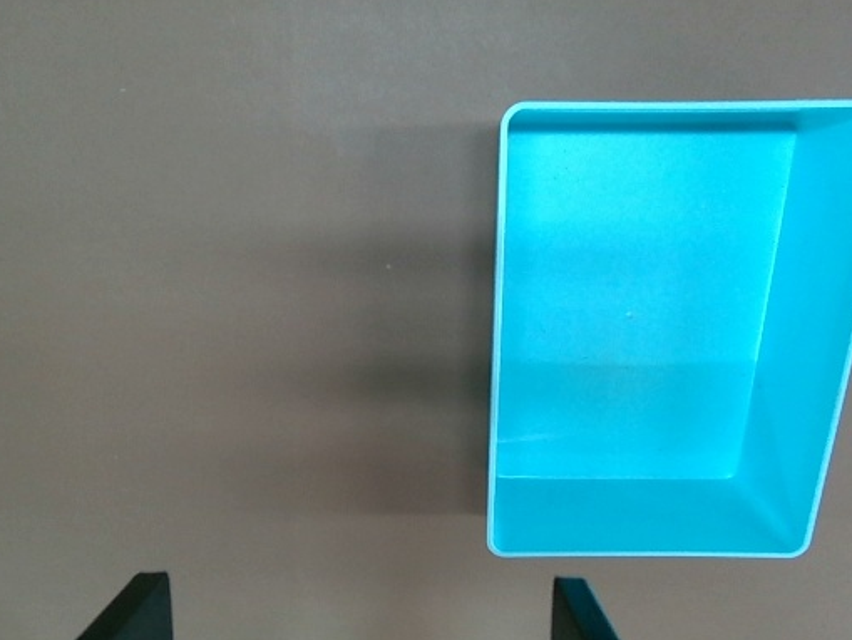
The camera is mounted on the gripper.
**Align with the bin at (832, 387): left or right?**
right

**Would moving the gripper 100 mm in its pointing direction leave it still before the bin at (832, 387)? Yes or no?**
yes

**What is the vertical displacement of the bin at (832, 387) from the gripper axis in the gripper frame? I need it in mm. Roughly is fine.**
7 up

